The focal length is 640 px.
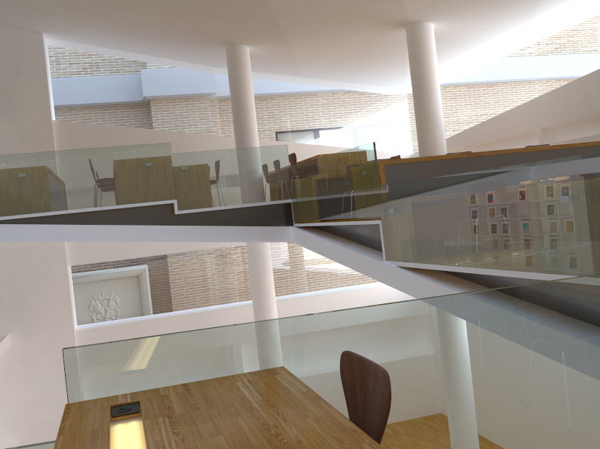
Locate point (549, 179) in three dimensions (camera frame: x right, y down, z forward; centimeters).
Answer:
(166, -30, 430)

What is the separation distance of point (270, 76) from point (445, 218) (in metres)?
8.99

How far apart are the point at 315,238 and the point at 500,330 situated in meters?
5.60

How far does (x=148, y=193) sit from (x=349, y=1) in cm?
385

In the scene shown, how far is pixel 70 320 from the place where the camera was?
1219 cm

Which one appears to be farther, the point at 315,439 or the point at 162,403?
the point at 162,403

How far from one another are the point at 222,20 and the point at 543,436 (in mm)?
8775

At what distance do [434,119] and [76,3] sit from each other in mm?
5956

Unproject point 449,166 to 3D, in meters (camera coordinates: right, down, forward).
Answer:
(1.57, -0.61, 6.77)

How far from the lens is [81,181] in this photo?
8138 mm

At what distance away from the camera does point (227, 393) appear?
6.80 ft

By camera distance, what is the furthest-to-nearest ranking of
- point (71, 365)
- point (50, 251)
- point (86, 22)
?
point (50, 251)
point (86, 22)
point (71, 365)

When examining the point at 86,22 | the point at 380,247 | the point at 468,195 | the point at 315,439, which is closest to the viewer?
the point at 315,439

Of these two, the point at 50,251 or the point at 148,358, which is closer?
the point at 148,358

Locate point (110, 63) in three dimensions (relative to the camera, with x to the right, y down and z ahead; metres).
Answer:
(-3.82, -3.25, 12.77)

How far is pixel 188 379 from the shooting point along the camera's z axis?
7.61 ft

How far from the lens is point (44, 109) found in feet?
39.6

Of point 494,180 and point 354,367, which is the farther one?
point 494,180

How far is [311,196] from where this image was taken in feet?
27.0

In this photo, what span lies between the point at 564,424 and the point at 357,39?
908 cm

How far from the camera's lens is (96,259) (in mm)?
12448

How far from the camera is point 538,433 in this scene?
2604mm

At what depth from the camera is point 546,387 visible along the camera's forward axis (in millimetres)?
2613
